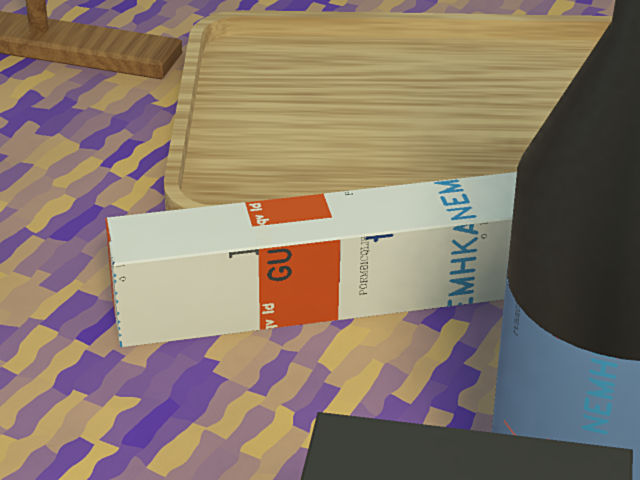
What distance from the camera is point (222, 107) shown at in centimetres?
85.3

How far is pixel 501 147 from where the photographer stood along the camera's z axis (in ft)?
2.702

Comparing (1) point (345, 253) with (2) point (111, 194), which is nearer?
(1) point (345, 253)

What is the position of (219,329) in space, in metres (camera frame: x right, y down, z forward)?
(-0.044, 0.039, 0.702)

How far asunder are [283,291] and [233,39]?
0.258m

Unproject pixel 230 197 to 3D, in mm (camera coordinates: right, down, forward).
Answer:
(-44, -21, 785)

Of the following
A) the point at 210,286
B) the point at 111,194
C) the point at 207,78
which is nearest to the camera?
the point at 210,286

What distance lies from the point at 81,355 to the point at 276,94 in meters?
0.228

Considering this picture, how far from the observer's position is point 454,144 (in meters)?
0.826

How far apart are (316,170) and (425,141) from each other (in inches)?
2.47

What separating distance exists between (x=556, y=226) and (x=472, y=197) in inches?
10.25

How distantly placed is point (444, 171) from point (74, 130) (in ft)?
0.641

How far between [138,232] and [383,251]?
0.106 meters

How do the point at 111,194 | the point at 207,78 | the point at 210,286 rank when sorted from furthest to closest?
the point at 207,78, the point at 111,194, the point at 210,286

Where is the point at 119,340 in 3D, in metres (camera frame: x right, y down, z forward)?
(-0.087, 0.044, 0.696)

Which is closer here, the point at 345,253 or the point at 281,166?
the point at 345,253

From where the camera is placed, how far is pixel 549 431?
1.609ft

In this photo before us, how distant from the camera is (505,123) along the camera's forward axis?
0.842 m

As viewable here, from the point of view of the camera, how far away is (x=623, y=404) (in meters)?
0.472

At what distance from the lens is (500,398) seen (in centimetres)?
51.3

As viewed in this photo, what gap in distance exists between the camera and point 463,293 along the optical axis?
718 mm

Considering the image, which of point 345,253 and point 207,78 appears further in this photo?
point 207,78

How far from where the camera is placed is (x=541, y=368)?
0.481m
